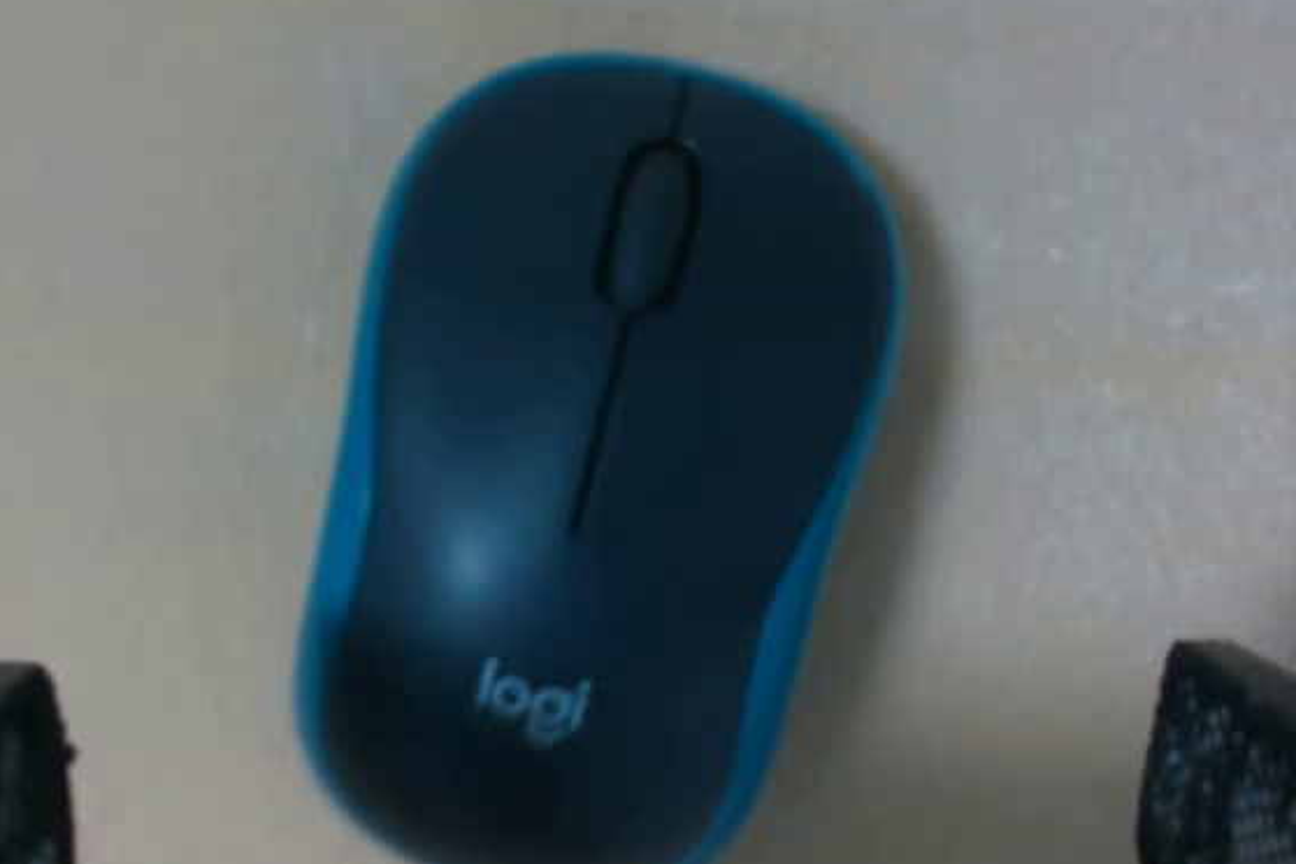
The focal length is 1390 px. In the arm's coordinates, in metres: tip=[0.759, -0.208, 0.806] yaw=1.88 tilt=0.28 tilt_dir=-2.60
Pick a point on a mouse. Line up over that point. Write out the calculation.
Mouse: pixel (600, 479)
Where the gripper would land: (608, 665)
Gap right in the image ≈ -0.001 m
Gap up in the image ≈ 0.019 m
Image right, in the arm's axes = (cos(yaw), sin(yaw)) = (cos(1.88), sin(1.88)) = (-0.304, 0.953)
Image up, in the arm's axes = (-sin(yaw), cos(yaw)) = (-0.953, -0.304)
Move = gap right × image right + gap up × image up = -0.001 × (-0.304, 0.953) + 0.019 × (-0.953, -0.304) = (-0.018, -0.007) m
New position = tip + move = (0.759, -0.208) + (-0.018, -0.007) = (0.741, -0.215) m
Length of the move = √((-0.018)² + (-0.007)²) = 0.019 m
Lined up already (within 0.02 m)? 0.019 < 0.02, so yes
